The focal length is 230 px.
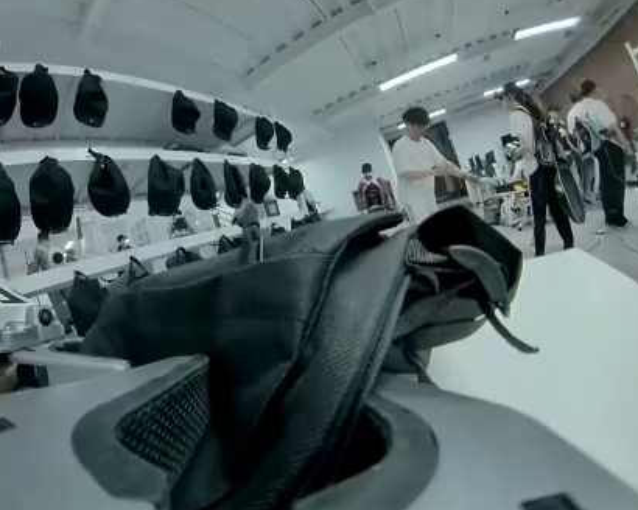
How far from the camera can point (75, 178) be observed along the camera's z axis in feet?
1.94

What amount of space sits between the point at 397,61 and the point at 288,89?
1756 millimetres

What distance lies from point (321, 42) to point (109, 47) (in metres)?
2.03

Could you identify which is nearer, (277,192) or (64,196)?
(64,196)

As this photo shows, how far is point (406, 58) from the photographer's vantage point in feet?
9.68

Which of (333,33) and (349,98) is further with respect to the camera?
(349,98)

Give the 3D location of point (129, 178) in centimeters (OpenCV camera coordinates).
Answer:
(-89.6, -37.7, 85.6)

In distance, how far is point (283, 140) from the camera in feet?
5.75

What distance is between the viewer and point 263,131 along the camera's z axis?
1520 mm

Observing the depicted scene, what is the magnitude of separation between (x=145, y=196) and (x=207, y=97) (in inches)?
30.15

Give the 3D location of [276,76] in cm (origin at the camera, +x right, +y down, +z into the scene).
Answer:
(-42.2, -220.3, 242.6)

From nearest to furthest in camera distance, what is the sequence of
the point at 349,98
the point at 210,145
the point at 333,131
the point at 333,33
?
the point at 210,145 → the point at 333,33 → the point at 349,98 → the point at 333,131

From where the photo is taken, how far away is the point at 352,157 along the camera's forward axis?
4863mm

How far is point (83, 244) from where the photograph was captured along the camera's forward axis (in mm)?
518

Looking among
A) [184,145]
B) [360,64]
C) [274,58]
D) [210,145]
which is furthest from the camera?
[360,64]

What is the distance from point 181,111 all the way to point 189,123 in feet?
0.25

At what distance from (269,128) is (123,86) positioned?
1.02m

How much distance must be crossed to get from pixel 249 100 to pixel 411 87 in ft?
10.41

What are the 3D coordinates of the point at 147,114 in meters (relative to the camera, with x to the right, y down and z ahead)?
(-0.938, -0.817, 0.961)

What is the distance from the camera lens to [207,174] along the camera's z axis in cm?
100.6

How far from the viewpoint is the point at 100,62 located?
107.1 cm

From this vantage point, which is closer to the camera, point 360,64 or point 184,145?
point 184,145

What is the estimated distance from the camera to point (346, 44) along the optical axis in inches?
91.15
